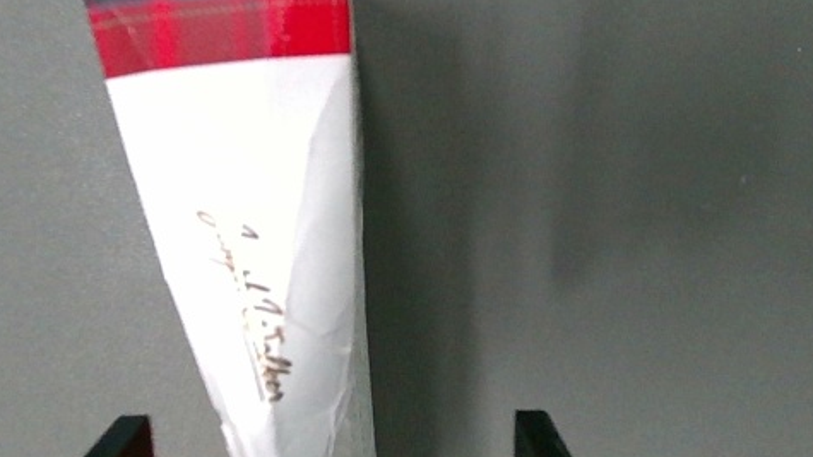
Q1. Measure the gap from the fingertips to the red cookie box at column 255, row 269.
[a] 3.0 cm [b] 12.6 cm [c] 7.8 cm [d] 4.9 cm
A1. c

